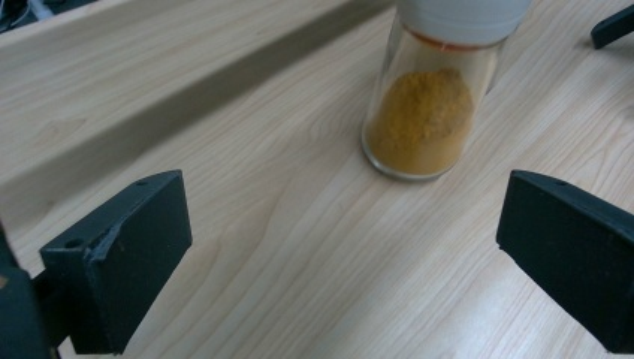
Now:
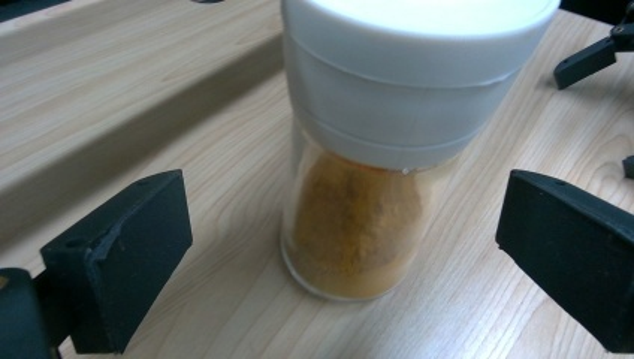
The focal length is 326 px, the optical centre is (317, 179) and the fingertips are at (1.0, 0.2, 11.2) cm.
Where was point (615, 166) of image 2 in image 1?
out of view
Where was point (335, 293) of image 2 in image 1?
[404, 171]
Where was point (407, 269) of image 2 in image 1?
[461, 154]
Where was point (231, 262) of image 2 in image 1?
[322, 155]
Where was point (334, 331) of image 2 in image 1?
[399, 200]
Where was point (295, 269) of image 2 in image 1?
[373, 155]
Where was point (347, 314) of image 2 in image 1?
[410, 191]
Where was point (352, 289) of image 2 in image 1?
[417, 164]
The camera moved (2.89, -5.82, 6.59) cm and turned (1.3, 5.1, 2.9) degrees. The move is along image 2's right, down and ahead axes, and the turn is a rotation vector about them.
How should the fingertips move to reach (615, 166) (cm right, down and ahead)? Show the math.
Match in image 1: out of view, so can't triangulate
Depth by eye ≈ 23.8 cm
Right of the camera ≈ 22.0 cm
Down from the camera ≈ -1.0 cm
Offset = (right, down, depth) - fingertips = (22.0, -1.0, 23.8) - (1.0, 0.2, 11.2) = (21.0, -1.2, 12.6) cm
Between the fingers? no
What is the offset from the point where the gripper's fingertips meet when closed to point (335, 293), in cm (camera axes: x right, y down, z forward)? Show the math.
Match in image 1: (404, 171)
Lens distortion: small
Corrected for the turn = (404, 171) rotated by (-1.3, -5.1, -2.9) degrees = (373, 175)
Shift in y = 175 - 293 = -118 px
Pixels from centre = 175 - 179 = -4 px
Depth = (focal length * move down - pixels from centre * move ahead) / shift = (326 * (-5.82) - (-4) * 6.59) / (-118) = (-1897.32 - (-26.36)) / (-118) = -1870.96 / (-118) = 15.9 cm
Right of the camera = (x - centre x) * depth / focal length = (335 - 317) * 15.9 / 326 = 0.9 cm
Down from the camera = (y - centre y) * depth / focal length = (293 - 179) * 15.9 / 326 = 5.6 cm
Offset = (right, down, depth) - fingertips = (0.9, 5.6, 15.9) - (1.0, 0.2, 11.2) = (-0.1, 5.4, 4.7) cm
Between the fingers? no
